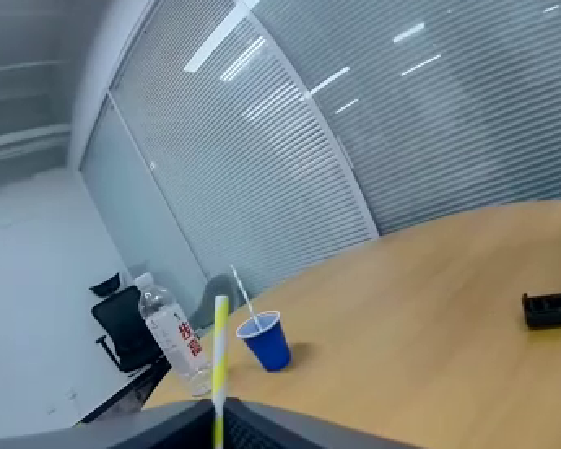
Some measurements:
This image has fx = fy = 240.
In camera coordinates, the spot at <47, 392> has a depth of 1.24 m.
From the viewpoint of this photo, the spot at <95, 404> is 1.50 m away.
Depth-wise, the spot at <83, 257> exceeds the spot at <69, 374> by 0.52 m.
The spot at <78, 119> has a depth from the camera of 1.81 m.
